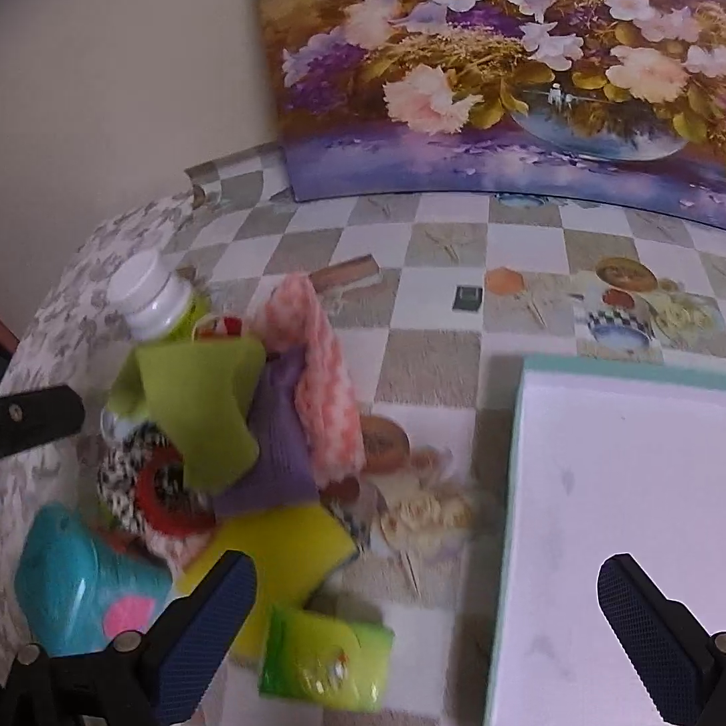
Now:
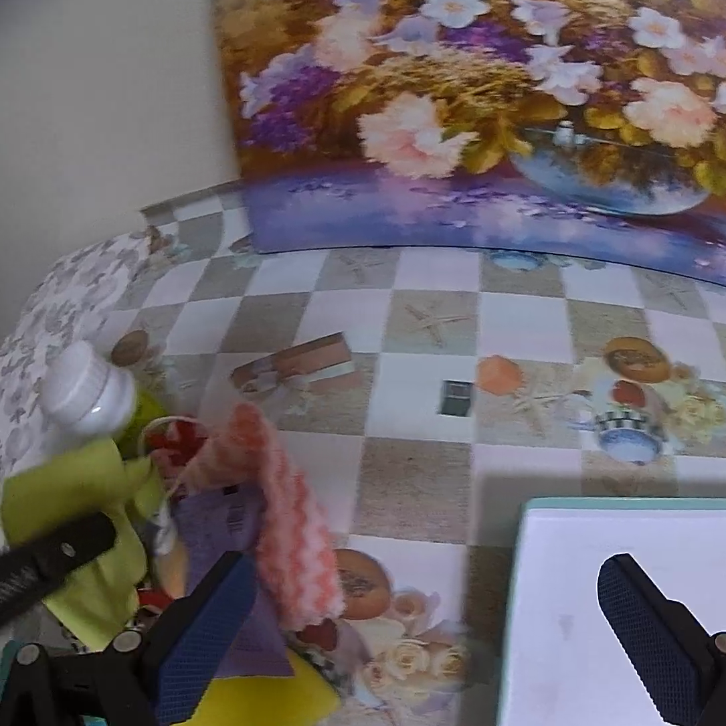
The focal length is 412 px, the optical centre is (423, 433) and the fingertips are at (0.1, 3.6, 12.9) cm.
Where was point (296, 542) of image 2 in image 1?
[327, 398]
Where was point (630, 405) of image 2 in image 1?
[620, 307]
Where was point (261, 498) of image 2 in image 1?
[302, 354]
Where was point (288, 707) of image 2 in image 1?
[306, 558]
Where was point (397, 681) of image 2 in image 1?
[411, 531]
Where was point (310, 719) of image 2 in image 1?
[327, 569]
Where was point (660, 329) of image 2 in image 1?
[648, 253]
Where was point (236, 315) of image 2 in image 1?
[277, 248]
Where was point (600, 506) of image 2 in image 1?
[591, 371]
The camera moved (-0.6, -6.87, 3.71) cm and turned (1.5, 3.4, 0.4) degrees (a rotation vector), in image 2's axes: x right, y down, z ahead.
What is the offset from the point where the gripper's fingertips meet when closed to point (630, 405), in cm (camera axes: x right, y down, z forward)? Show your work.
In image 1: (620, 307)
Lens distortion: too large to triangulate
Depth by eye ≈ 24.4 cm
Right of the camera ≈ 13.5 cm
Down from the camera ≈ -1.8 cm
Offset = (right, down, depth) - fingertips = (13.5, -1.8, 24.4) - (0.1, 3.6, 12.9) = (13.4, -5.4, 11.5) cm
Between the fingers? no
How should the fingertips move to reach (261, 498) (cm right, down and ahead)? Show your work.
In image 1: (302, 354)
Lens distortion: small
Corrected for the turn = (302, 354) rotated by (-1.5, -3.4, -0.4) degrees = (275, 365)
Parallax in y = 365 - 498 = -133 px
Pixels from centre = 365 - 433 = -68 px
Depth = (focal length · move down - pixels from centre · move ahead) / parallax = (412 · (-6.87) - (-68) · 3.71) / (-133) = (-2830.44 - (-252.28)) / (-133) = -2578.16 / (-133) = 19.4 cm
Right of the camera ≈ -8.1 cm
Down from the camera ≈ 3.3 cm
Offset = (right, down, depth) - fingertips = (-8.1, 3.3, 19.4) - (0.1, 3.6, 12.9) = (-8.2, -0.3, 6.5) cm
Between the fingers? no
